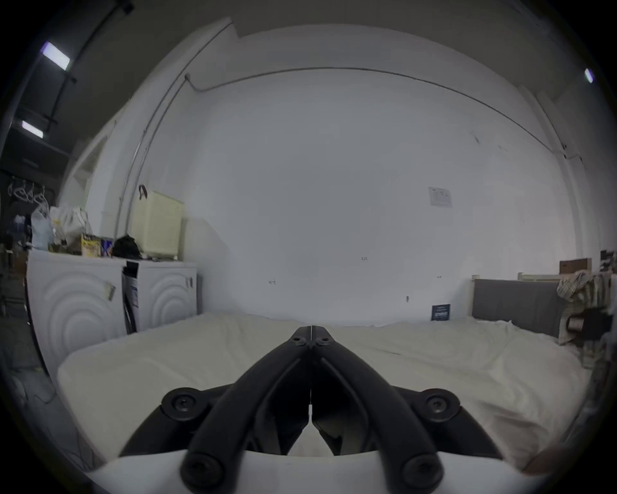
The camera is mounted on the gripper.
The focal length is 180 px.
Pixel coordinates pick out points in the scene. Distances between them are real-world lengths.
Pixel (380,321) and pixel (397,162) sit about 1.23 m from each other.
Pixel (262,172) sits 1.39 m from the camera.
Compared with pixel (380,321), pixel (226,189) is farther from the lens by 0.26 m.
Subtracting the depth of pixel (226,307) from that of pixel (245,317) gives -0.18 m.
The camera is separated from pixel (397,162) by 1.27 m.
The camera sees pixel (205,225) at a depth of 1.41 m.
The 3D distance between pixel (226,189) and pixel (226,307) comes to 0.98 m.
